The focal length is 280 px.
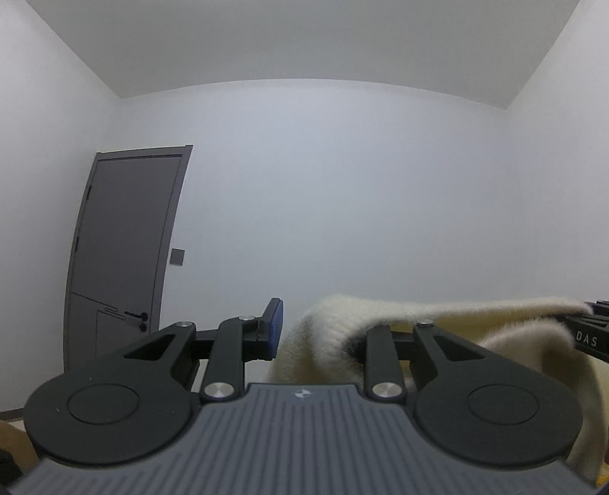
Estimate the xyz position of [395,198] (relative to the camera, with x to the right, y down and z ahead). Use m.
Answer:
(0.463, -0.245, 1.538)

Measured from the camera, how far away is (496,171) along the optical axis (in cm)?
149.3

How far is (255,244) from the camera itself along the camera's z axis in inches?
62.23

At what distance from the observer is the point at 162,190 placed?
1.749m

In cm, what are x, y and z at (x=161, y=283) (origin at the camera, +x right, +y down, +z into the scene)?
(-93.5, 25.0, 162.4)

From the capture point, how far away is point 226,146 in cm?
172.6

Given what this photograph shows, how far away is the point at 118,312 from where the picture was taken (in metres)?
1.621

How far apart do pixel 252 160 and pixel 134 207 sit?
0.927m

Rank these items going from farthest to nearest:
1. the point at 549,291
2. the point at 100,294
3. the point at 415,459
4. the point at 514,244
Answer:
1. the point at 100,294
2. the point at 514,244
3. the point at 549,291
4. the point at 415,459

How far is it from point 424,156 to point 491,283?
0.831 meters

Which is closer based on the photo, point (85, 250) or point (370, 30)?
point (370, 30)

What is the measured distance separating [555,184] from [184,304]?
224.9cm

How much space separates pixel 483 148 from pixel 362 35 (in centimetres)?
101.4

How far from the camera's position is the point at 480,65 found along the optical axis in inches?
50.53

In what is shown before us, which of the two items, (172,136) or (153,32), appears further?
(172,136)

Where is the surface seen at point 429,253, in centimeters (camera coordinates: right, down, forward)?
(62.7, 5.3, 145.1)

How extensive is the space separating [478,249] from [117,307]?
2.308 m

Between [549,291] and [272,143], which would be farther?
[272,143]

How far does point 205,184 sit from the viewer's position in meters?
1.693

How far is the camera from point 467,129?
5.161ft

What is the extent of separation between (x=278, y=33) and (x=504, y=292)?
198.0cm

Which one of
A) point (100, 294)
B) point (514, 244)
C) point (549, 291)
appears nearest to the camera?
point (549, 291)

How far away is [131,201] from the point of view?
69.65 inches
